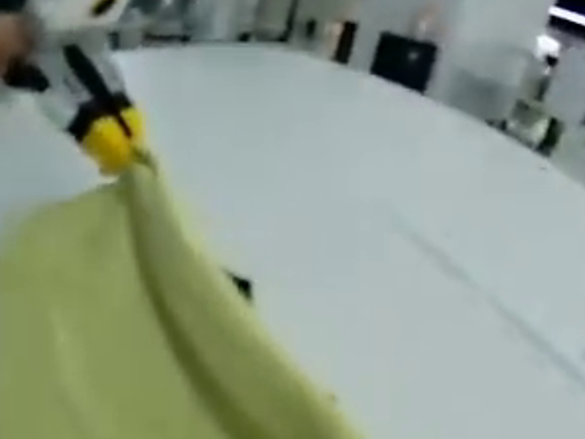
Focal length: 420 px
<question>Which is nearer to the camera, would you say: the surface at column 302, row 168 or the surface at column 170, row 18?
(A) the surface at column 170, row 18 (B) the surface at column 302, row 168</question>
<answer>(B) the surface at column 302, row 168</answer>
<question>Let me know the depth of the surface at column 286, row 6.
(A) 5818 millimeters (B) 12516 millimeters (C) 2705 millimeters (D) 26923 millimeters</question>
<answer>(A) 5818 millimeters</answer>
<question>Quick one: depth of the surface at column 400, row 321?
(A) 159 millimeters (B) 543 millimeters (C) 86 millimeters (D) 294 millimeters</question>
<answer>(D) 294 millimeters</answer>
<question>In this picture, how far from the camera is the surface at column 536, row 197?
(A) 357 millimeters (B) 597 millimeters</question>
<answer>(B) 597 millimeters</answer>
